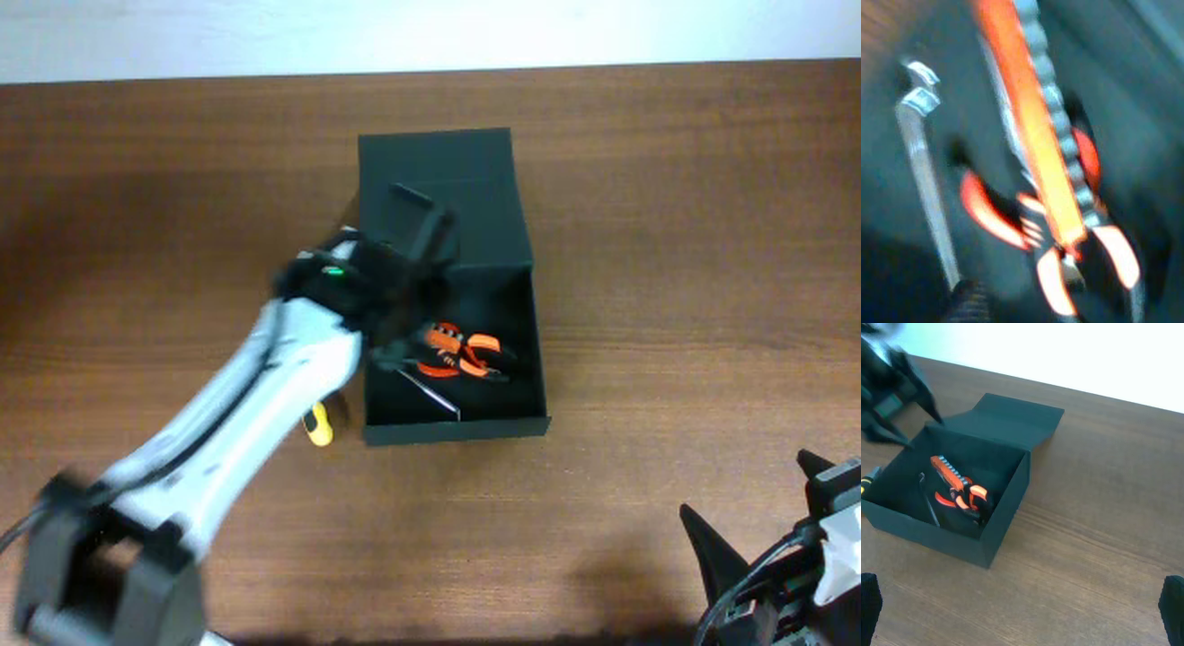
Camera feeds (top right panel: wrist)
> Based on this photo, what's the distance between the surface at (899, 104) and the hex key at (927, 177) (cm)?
3.5 centimeters.
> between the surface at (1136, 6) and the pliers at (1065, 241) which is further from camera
The pliers at (1065, 241).
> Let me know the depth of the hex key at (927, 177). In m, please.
0.204 meters.
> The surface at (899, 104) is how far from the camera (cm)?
19.1 centimeters.
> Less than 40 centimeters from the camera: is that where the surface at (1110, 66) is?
Yes.
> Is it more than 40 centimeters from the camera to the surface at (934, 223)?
No.
